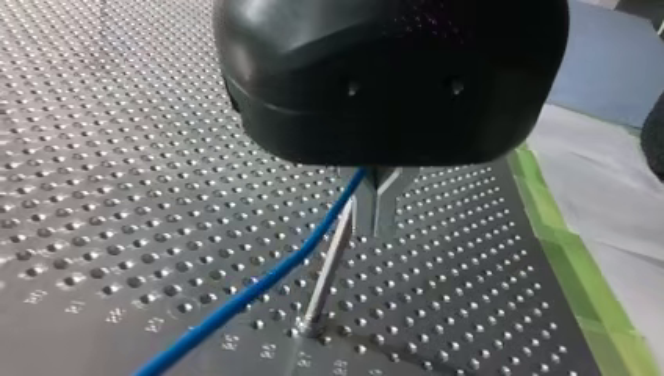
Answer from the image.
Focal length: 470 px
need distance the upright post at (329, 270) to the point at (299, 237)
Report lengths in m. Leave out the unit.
0.091
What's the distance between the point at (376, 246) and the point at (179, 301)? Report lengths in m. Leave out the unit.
0.148
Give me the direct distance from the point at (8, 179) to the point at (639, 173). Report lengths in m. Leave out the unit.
0.776
